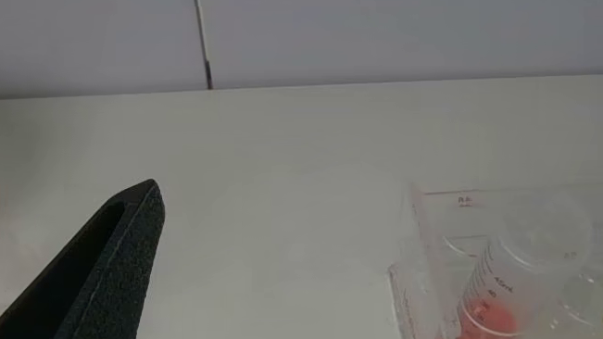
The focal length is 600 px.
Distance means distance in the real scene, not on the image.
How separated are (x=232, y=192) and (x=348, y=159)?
0.08m

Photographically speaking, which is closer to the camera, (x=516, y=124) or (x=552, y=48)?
(x=516, y=124)

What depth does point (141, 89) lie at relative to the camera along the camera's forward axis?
1.460 feet

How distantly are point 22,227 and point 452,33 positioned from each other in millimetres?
308

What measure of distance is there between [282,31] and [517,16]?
0.548 ft

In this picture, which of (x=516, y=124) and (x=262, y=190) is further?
(x=516, y=124)

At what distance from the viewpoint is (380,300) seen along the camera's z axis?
31.3 cm

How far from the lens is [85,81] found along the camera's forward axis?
43.8cm

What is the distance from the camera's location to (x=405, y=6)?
0.41 m

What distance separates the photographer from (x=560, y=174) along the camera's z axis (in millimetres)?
379

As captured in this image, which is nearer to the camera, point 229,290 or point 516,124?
point 229,290

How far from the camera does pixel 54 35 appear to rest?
0.41 meters

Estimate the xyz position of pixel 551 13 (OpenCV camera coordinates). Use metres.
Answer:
(0.181, -0.112, 0.424)

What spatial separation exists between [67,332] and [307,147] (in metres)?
0.32

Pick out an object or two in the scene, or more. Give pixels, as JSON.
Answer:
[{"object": "red-pigment tube", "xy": [496, 308]}]

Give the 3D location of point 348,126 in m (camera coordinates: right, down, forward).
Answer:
(0.034, -0.029, 0.415)

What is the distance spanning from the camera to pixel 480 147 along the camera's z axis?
1.306 feet

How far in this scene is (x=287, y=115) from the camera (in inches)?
16.74
